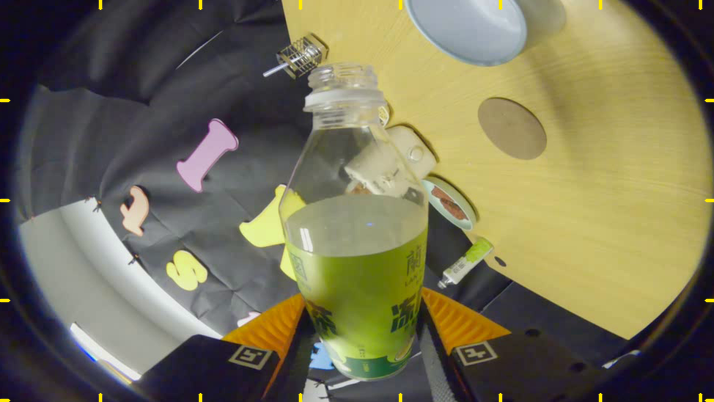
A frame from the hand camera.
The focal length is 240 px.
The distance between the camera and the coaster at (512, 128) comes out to 26.1 cm.
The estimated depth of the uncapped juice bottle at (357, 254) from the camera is 7.9 cm.
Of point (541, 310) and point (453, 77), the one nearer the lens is point (453, 77).
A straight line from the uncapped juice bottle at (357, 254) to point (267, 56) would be 85.5 cm long.
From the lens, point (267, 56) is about 61.7 cm away.
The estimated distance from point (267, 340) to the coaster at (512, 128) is 36.2 cm.
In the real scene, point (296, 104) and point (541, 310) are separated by 126.8 cm, point to point.
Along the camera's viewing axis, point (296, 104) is 67.6 cm out.
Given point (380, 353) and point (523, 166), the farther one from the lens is point (523, 166).
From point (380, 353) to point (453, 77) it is 37.1 cm.
